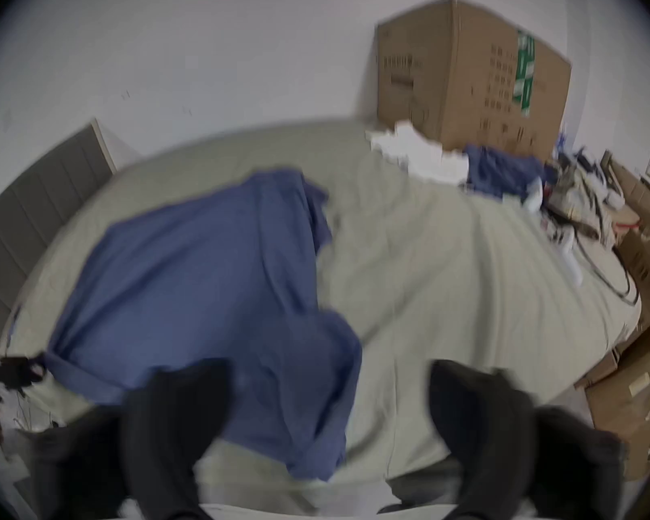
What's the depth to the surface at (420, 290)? About 277 millimetres
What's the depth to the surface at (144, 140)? About 877 millimetres
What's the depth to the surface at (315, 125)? About 863 millimetres
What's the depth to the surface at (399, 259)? About 316 millimetres
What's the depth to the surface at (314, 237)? About 337 millimetres
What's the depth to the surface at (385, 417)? About 179 millimetres
